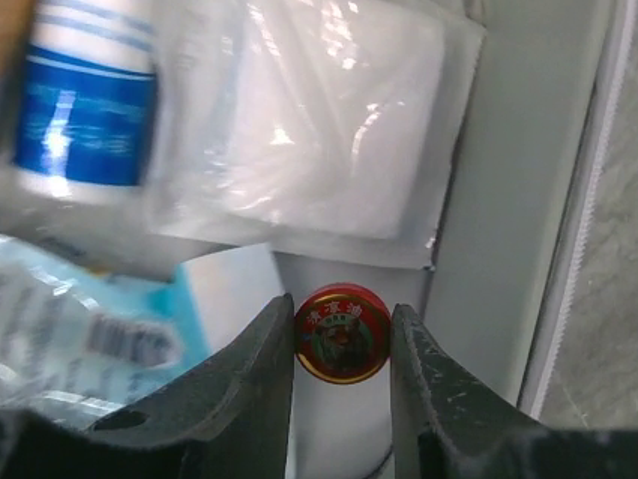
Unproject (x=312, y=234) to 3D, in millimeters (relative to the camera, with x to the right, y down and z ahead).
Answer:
(-2, -1, 199)

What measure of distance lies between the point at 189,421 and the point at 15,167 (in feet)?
0.417

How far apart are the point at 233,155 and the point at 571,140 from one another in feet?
0.336

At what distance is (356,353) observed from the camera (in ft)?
0.476

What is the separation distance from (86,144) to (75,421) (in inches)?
3.09

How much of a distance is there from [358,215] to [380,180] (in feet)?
0.045

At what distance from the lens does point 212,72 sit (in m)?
0.190

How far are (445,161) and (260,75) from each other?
0.070 m

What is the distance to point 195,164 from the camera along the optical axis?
191 millimetres

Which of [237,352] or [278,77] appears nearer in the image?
[237,352]

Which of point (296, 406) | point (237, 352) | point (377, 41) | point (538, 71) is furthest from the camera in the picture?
point (296, 406)

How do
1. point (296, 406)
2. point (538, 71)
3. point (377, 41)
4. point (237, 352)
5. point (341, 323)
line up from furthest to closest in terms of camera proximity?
point (296, 406)
point (377, 41)
point (538, 71)
point (341, 323)
point (237, 352)

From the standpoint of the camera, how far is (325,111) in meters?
0.189

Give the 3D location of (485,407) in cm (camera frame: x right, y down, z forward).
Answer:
(2.3, 2.3, 8.0)

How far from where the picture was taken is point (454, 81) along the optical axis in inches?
7.81

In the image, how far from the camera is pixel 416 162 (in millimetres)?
197

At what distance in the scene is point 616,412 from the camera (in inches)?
9.83

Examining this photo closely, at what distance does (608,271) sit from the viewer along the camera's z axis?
0.785 feet

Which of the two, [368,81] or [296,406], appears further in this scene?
[296,406]

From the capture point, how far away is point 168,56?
18.4 centimetres

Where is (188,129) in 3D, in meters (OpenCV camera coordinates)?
(-0.041, -0.035, 0.191)

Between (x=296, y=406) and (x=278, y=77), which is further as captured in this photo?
(x=296, y=406)

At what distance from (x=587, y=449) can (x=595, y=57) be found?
13.4 centimetres
